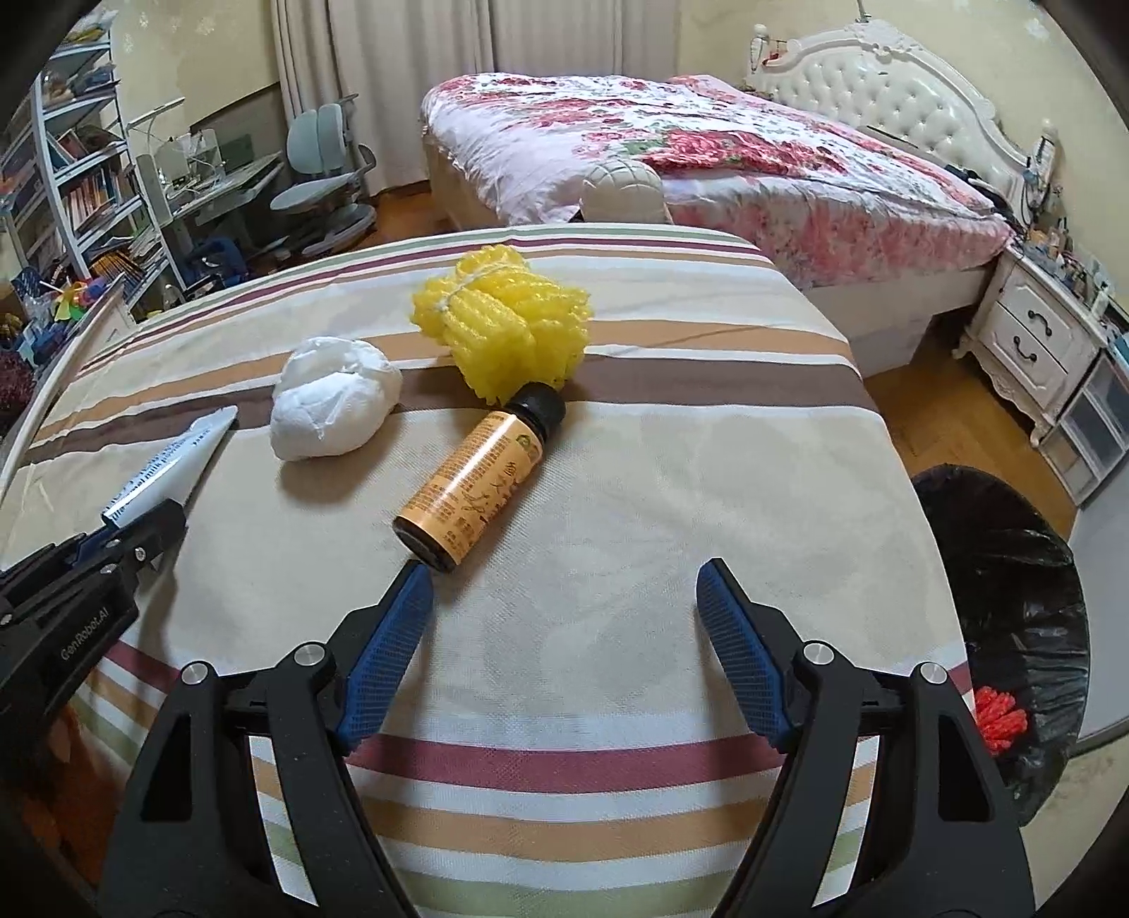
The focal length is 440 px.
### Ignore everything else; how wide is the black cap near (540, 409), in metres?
0.019

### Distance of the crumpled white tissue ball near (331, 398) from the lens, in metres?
0.137

